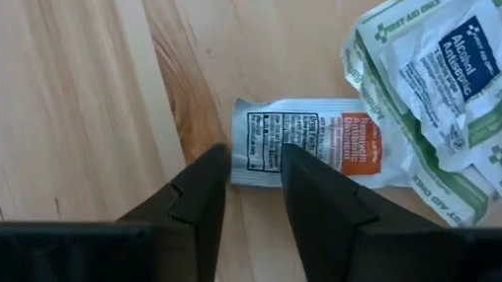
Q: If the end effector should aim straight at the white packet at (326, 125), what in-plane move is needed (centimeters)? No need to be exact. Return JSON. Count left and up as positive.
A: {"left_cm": -2, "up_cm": 2}
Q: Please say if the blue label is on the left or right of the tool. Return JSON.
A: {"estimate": "right"}
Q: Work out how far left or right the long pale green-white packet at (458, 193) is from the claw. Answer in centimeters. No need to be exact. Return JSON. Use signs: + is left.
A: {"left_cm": -5}
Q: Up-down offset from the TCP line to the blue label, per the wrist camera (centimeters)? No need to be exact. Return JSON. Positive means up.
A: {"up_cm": 4}
